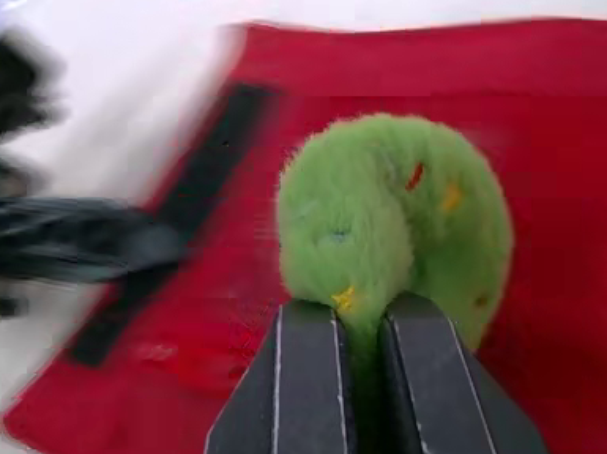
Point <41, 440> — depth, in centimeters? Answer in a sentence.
From the lens, point <41, 440> is about 19.7cm away.

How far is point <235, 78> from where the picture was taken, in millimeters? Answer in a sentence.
Looking through the camera, point <235, 78> is about 279mm away.

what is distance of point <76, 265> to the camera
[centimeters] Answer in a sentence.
Along the camera's viewing axis, point <76, 265> is 21.2cm out.

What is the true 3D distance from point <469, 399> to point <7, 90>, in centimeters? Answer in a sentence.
distance from point <469, 399> to point <7, 90> is roughly 24.3cm

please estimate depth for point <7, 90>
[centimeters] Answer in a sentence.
The estimated depth of point <7, 90> from the camera is 25.0cm.

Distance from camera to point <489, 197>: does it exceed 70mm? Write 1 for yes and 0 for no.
1

